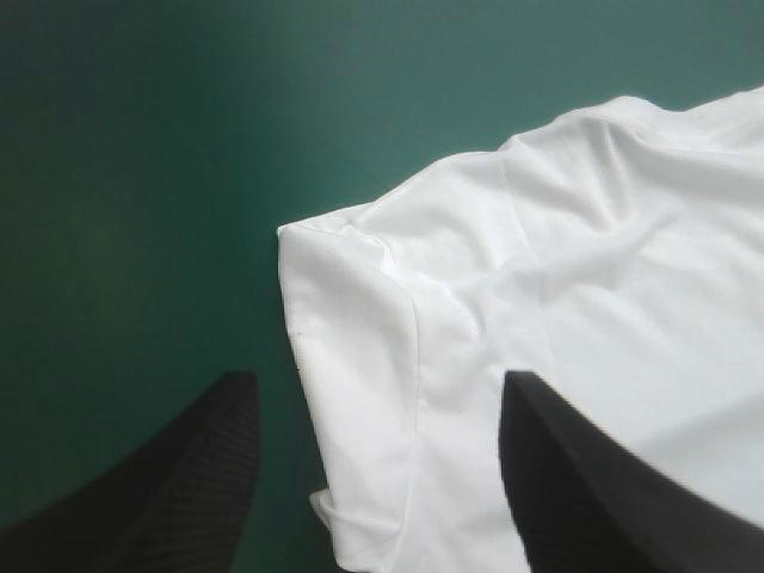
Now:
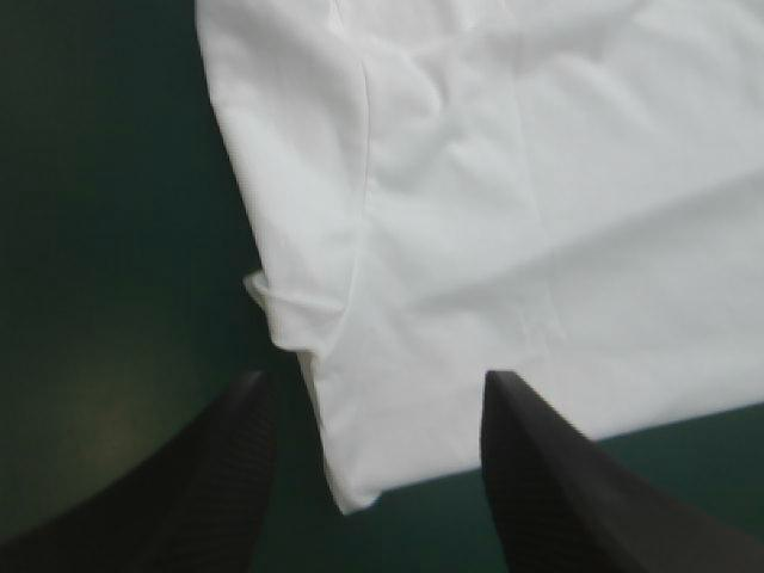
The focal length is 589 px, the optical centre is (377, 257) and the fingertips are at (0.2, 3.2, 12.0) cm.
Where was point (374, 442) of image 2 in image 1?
out of view
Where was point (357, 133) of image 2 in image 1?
[408, 358]
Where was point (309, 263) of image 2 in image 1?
[369, 482]
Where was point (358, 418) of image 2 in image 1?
out of view
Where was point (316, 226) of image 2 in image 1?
[375, 446]
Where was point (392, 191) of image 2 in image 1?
[440, 411]
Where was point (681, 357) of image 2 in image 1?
out of view
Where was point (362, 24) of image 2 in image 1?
[410, 265]
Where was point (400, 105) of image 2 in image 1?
[444, 333]
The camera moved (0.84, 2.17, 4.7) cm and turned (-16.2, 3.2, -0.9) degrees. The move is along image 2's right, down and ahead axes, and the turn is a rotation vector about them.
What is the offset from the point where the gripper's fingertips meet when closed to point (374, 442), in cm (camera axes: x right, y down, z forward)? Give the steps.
In image 1: out of view, so can't triangulate
Depth ≈ 28.7 cm
Right of the camera = (x - centre x) * depth / focal length = (374 - 377) * 28.7 / 589 = -0.1 cm
Down from the camera = (y - centre y) * depth / focal length = (442 - 257) * 28.7 / 589 = 9.0 cm
Offset = (right, down, depth) - fingertips = (-0.1, 9.0, 28.7) - (0.2, 3.2, 12.0) = (-0.3, 5.8, 16.7) cm
If I closed now, would that point be between the fingertips? no
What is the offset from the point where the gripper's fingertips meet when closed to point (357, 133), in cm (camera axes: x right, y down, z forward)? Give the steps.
In image 1: (408, 358)
Lens distortion: small
Corrected for the turn = (408, 358) rotated by (16.2, -3.2, 0.9) degrees = (374, 190)
Disparity in y = 190 - 133 = 57 px
Pixels from centre = 190 - 257 = -67 px
Depth = (focal length * move down - pixels from centre * move ahead) / disparity = (589 * 2.17 - (-67) * 4.7) / 57 = (1278.13 - (-314.9)) / 57 = 1593.03 / 57 = 27.9 cm
Right of the camera = (x - centre x) * depth / focal length = (357 - 377) * 27.9 / 589 = -0.9 cm
Down from the camera = (y - centre y) * depth / focal length = (133 - 257) * 27.9 / 589 = -5.9 cm
Offset = (right, down, depth) - fingertips = (-0.9, -5.9, 27.9) - (0.2, 3.2, 12.0) = (-1.1, -9.1, 15.9) cm
If I closed now, would that point be between the fingertips? no
